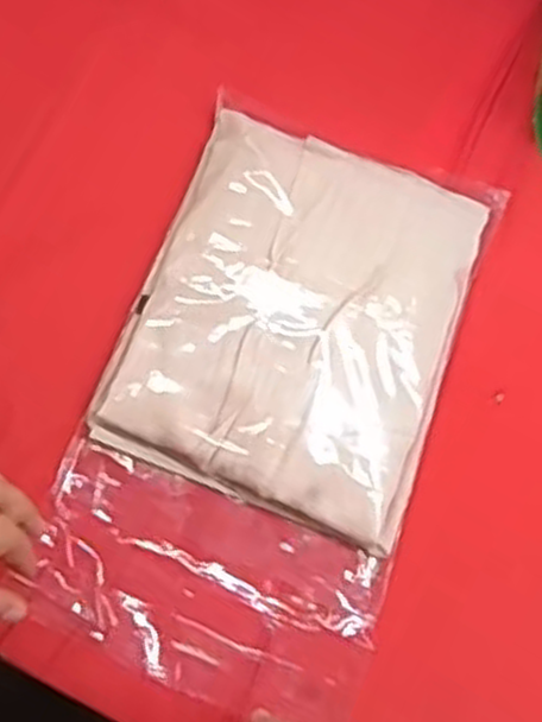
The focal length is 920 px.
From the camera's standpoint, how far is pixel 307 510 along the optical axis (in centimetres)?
60.3

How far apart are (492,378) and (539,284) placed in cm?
7.9

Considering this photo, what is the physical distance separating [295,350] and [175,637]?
0.193 m

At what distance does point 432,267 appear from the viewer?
0.632 meters

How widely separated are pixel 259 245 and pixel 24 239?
0.560 ft

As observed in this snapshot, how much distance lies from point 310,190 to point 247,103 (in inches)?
4.23

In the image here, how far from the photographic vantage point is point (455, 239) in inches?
25.46

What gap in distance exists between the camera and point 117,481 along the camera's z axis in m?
0.607

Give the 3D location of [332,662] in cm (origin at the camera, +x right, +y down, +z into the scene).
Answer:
(3.5, 18.2, 60.3)

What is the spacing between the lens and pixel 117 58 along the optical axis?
2.227 ft

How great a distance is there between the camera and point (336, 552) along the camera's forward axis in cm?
62.1

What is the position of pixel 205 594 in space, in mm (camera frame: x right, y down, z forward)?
(-44, 145, 604)

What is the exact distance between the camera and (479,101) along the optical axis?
714mm

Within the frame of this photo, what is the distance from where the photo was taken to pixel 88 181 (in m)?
0.659

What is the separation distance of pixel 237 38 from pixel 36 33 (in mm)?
158

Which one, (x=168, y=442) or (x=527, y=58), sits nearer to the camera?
(x=168, y=442)

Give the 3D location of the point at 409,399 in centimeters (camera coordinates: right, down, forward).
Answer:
(8.9, 2.3, 62.4)

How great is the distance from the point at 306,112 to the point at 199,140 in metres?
0.090

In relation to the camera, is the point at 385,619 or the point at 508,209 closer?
the point at 385,619

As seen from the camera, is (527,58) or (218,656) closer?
(218,656)

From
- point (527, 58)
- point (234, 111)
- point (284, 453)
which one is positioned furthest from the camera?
point (527, 58)

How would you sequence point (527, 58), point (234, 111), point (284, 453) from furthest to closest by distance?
point (527, 58) → point (234, 111) → point (284, 453)

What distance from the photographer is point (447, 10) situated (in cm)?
73.8
